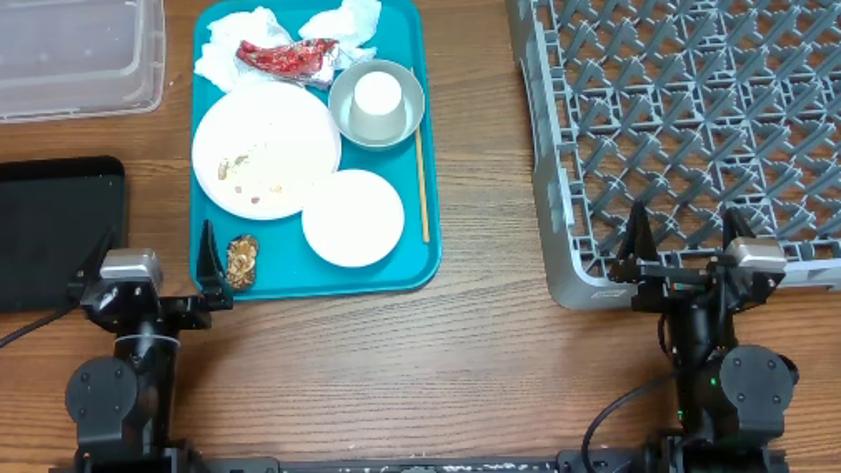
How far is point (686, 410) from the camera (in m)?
0.661
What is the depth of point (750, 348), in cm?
59.6
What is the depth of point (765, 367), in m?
0.590
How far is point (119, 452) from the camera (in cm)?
58.9
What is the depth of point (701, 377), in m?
0.626
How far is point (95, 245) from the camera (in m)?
0.728
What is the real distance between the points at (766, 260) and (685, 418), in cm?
16.6
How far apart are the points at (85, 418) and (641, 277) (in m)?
0.491
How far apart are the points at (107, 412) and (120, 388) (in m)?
0.019
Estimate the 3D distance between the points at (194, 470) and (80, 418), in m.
0.151
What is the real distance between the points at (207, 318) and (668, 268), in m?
0.431
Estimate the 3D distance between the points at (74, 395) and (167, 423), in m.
0.103
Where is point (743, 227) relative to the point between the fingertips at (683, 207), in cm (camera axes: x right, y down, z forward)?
4.9, 1.8, -2.2
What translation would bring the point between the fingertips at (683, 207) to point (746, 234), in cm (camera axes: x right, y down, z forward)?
4.9, 2.4, -2.8
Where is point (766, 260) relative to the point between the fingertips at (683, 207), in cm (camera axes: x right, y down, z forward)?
5.6, 4.7, -5.0
